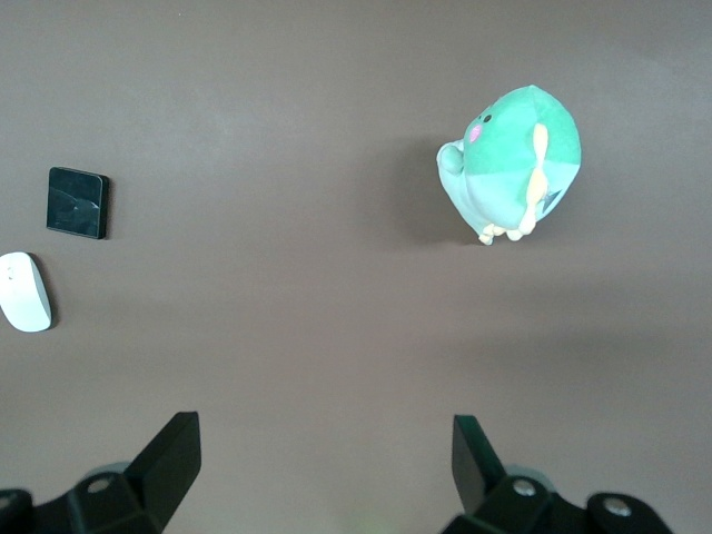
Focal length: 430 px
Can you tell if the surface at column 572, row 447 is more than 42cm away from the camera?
Yes
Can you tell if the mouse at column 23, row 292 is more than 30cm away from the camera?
Yes
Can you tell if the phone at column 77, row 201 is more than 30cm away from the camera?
Yes
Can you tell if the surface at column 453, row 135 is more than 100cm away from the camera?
No
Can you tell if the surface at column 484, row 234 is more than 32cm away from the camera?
Yes
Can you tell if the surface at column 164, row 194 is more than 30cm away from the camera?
Yes
